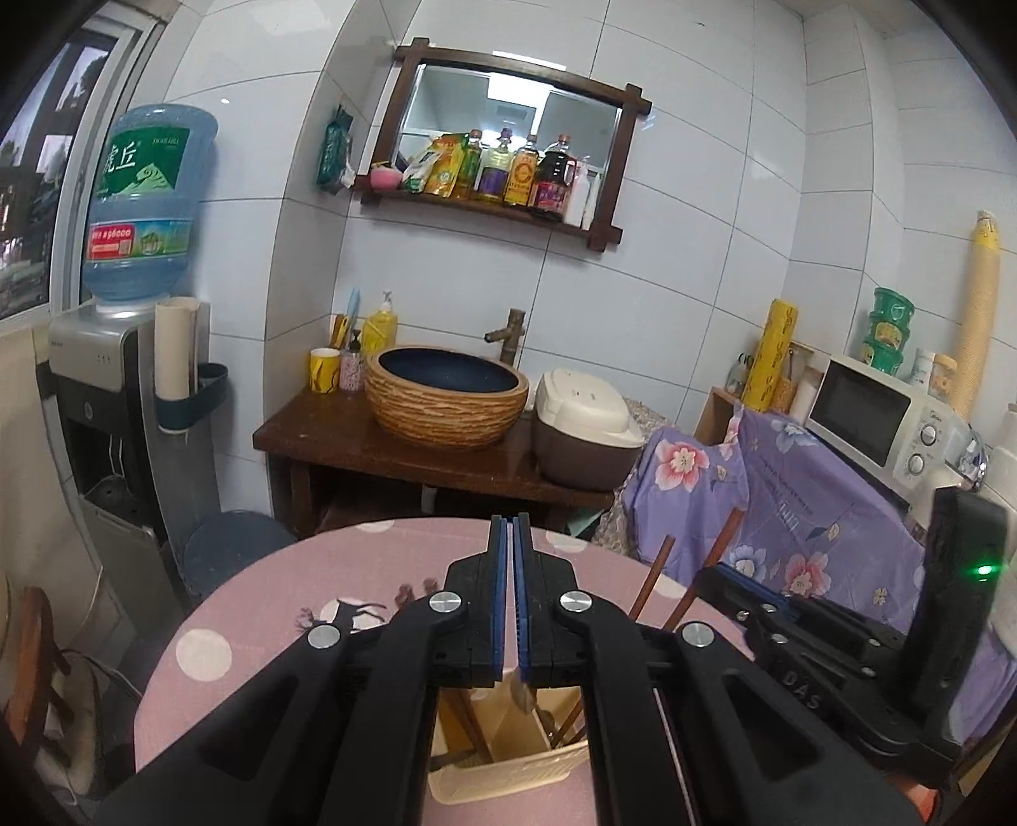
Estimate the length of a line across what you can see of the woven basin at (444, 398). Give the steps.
True span ≈ 34.5 cm
Opposite edges: (363, 382), (518, 415)
Span in the image = √((518 - 363)² + (415 - 382)²) = 158 px
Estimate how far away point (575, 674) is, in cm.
6.4
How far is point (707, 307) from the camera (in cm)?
114.2
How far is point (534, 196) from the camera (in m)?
0.885
